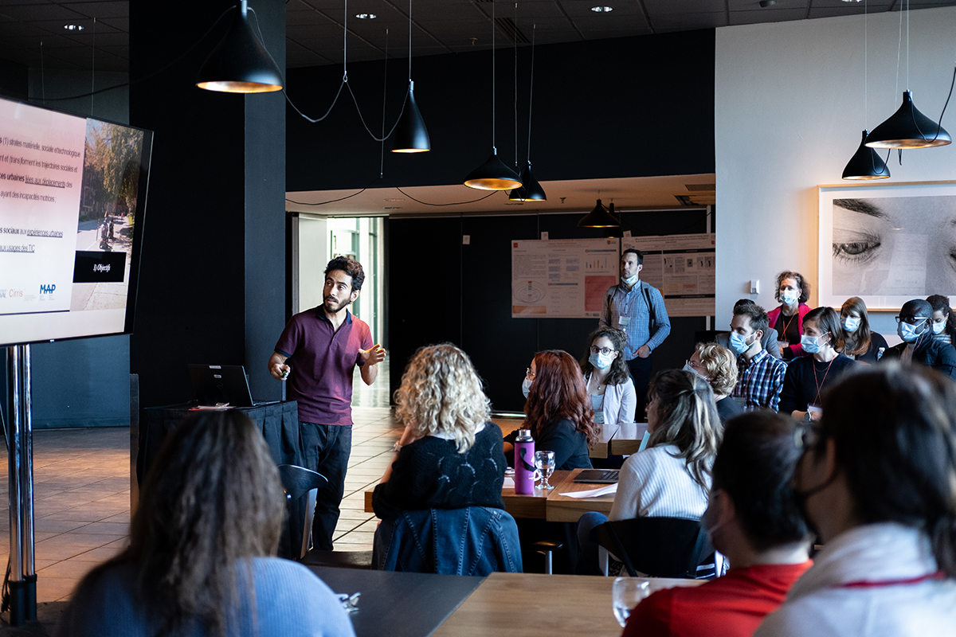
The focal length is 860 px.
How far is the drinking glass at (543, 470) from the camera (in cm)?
353.5
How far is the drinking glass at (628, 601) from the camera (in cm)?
161.0
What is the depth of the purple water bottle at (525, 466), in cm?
342.8
